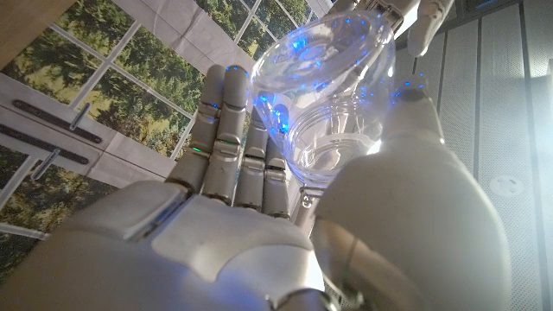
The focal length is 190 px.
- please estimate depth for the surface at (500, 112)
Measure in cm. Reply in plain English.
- Looks like 115.7 cm.
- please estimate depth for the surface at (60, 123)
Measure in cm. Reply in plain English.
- Looks like 37.1 cm.
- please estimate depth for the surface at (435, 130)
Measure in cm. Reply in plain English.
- Looks like 7.0 cm.
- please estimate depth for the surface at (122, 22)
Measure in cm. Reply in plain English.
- Looks like 43.0 cm.
